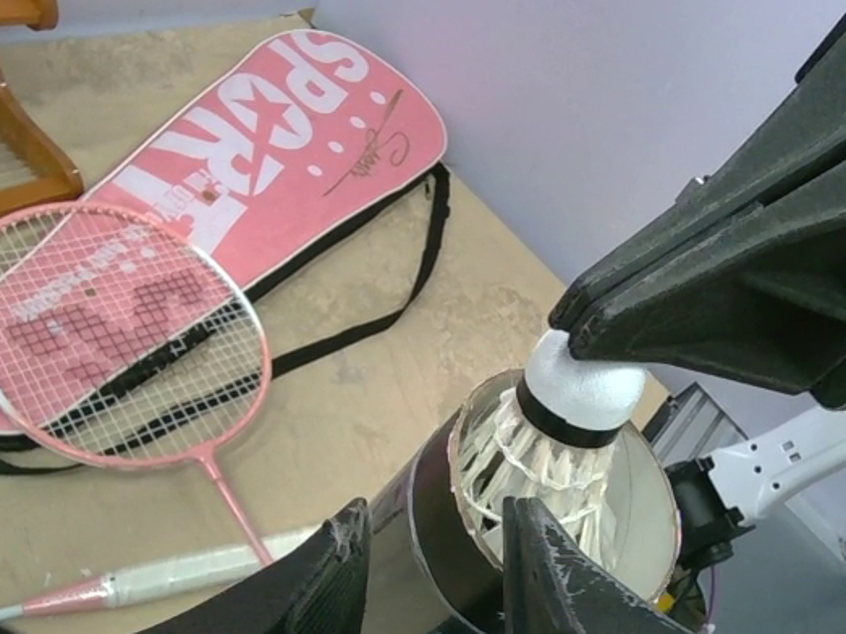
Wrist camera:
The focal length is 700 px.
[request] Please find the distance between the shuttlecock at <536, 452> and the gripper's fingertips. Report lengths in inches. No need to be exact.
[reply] 1 in
